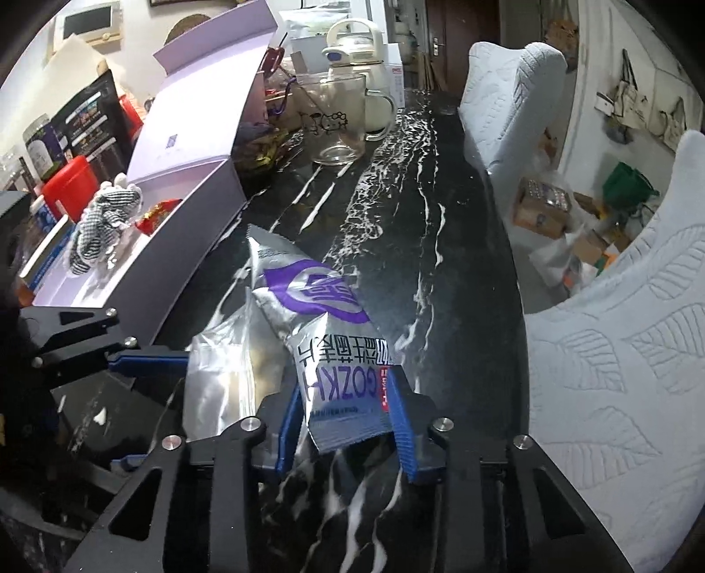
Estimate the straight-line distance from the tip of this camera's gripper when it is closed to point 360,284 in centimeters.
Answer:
7.4

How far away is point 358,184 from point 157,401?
26.8 centimetres

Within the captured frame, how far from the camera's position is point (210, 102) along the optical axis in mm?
231

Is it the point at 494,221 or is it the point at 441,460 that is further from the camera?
the point at 494,221

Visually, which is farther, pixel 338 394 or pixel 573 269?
pixel 573 269

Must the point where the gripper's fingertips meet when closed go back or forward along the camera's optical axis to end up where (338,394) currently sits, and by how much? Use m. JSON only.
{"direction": "back", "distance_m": 0.031}

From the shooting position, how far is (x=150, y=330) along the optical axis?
170 mm

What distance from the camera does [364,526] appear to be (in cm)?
9.6

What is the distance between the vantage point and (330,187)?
0.271 m

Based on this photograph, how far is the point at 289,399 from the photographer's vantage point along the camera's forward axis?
3.55 inches

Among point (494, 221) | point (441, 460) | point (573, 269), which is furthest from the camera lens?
point (573, 269)

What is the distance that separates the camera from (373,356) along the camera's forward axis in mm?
115

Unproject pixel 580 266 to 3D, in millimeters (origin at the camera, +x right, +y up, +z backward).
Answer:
(1047, 154, -879)

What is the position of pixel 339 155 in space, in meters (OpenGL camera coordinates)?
(-0.009, 0.174, -0.293)

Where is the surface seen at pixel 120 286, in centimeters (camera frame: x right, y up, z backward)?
(-15.6, 1.0, -13.8)

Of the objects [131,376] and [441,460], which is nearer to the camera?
[441,460]

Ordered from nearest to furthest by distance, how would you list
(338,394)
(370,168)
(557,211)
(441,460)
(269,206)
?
(441,460) < (338,394) < (269,206) < (370,168) < (557,211)

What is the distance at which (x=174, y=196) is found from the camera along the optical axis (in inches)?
10.98

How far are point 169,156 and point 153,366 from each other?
276 mm

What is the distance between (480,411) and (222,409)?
130 mm

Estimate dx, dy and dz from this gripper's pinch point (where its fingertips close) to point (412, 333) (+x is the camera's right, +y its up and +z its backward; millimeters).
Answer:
(38, 16, -29)

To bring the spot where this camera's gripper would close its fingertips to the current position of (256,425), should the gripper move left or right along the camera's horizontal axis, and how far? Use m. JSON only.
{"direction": "left", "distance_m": 0.029}

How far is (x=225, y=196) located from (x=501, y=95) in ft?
1.627

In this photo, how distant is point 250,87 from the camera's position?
218 mm

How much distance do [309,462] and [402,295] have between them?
0.117 m

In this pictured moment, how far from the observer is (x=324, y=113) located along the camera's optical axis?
9.51 inches

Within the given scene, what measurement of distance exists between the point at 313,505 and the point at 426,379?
91 millimetres
